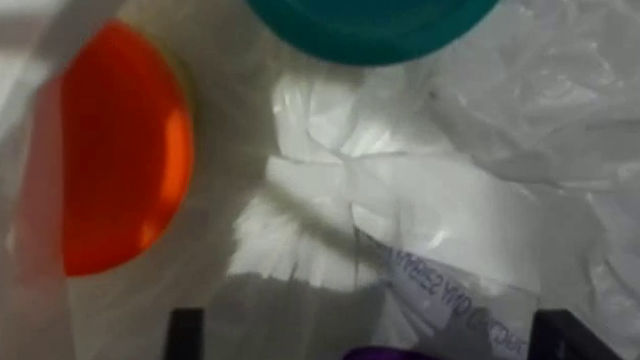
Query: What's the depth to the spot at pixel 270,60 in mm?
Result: 179 millimeters.
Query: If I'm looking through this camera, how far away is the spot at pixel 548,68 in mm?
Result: 183 millimeters.
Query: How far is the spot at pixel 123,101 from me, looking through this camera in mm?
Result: 131 millimeters.
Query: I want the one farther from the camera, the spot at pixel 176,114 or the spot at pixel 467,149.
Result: The spot at pixel 467,149.
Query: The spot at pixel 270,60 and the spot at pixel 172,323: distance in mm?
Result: 68 millimeters.
